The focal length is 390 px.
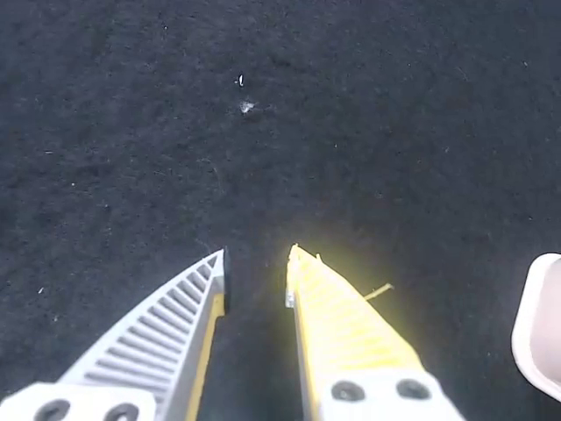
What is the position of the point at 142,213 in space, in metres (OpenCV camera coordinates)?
(-0.065, 0.001, 0.188)

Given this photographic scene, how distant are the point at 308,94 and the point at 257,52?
4.0 cm

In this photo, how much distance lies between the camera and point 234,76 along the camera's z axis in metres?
0.226

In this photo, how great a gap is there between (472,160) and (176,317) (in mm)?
205

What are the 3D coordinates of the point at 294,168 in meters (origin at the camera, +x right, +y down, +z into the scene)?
(0.008, -0.023, 0.213)

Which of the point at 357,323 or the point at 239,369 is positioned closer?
the point at 357,323

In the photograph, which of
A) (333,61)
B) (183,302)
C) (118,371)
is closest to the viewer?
(118,371)

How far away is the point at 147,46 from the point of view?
0.221 metres

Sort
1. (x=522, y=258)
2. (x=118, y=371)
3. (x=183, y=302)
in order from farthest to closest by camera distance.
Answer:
1. (x=522, y=258)
2. (x=183, y=302)
3. (x=118, y=371)

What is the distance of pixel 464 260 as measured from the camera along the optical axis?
21.3 cm

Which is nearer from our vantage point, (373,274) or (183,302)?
(183,302)

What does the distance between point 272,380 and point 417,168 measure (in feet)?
0.458

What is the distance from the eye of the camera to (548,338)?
186 mm

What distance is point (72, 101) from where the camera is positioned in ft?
0.658

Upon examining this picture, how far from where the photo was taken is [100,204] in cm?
18.5

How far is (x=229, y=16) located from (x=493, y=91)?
177 millimetres

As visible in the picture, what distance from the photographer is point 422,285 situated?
8.01 inches

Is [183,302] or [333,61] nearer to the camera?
[183,302]

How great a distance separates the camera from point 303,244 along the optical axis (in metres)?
0.199

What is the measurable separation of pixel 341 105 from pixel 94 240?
0.498 ft

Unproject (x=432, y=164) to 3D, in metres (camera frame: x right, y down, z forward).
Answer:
(0.089, -0.027, 0.232)

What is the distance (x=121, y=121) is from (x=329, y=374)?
0.170 m

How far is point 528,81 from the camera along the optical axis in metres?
0.271
